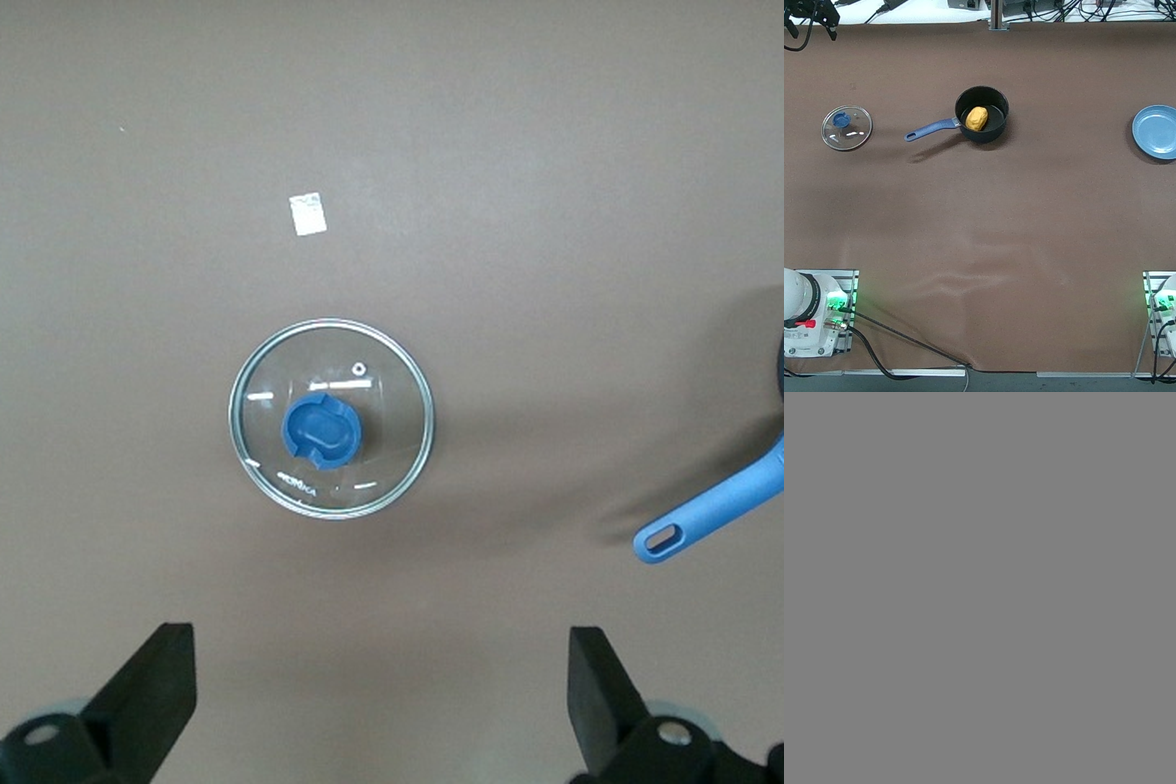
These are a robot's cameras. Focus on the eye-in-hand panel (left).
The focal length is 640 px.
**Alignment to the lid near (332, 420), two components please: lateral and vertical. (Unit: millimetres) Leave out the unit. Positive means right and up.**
-62, 17

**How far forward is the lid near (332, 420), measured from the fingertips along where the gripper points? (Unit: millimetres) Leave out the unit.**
332

